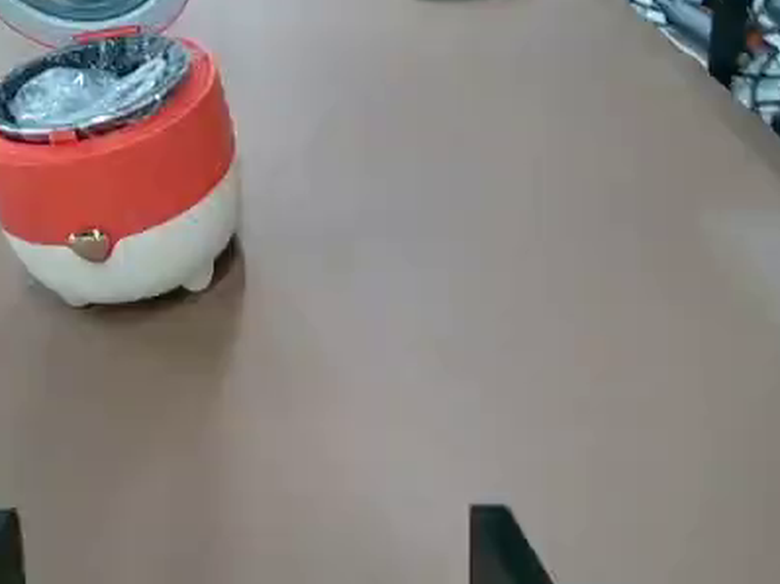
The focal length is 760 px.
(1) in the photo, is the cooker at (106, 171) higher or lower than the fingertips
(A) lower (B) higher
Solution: (B) higher
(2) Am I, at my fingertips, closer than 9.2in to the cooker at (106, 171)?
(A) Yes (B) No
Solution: (B) No
